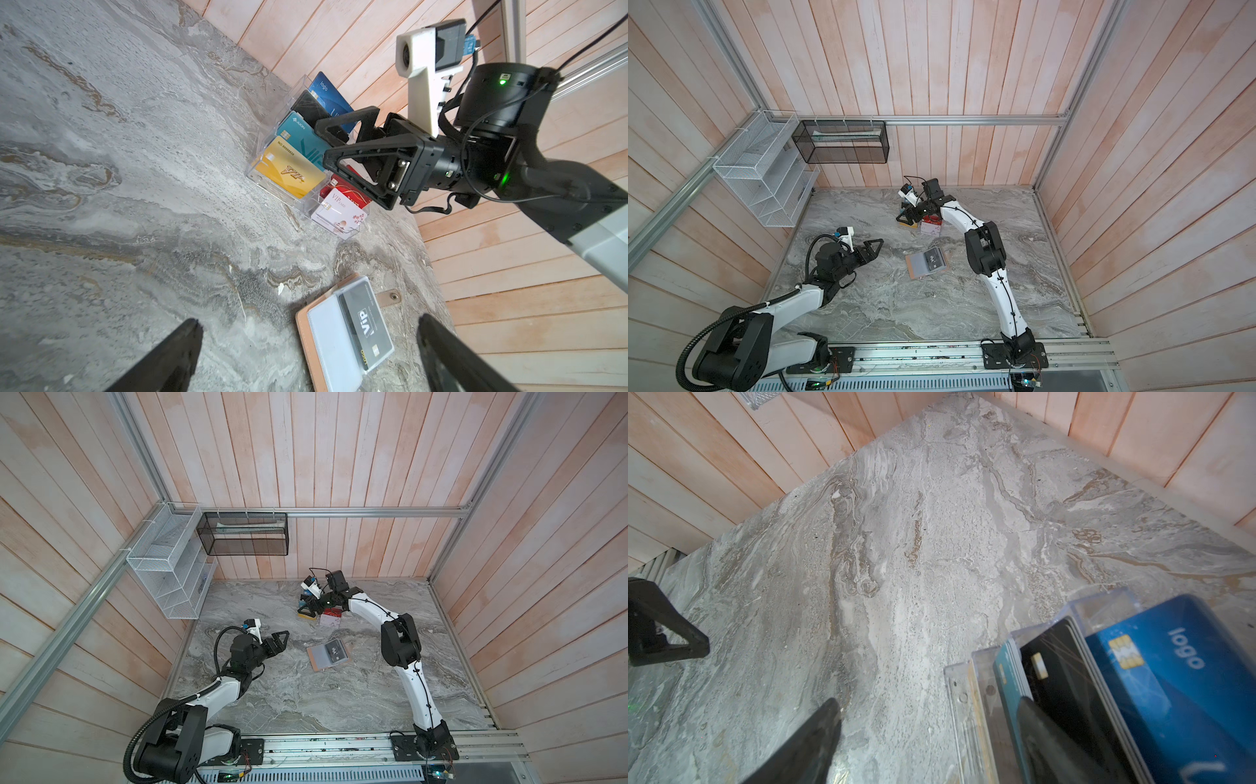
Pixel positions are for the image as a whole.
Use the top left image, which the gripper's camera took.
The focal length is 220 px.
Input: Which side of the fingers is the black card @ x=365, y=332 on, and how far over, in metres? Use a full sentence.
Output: To line the gripper up with the black card @ x=365, y=332, it needs to move 0.077 m right.
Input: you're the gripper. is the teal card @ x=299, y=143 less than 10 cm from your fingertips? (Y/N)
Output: N
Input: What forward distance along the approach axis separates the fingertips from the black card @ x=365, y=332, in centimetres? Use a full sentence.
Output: Only counting the approach direction, the black card @ x=365, y=332 is forward of the fingertip plane by 12.3 cm.
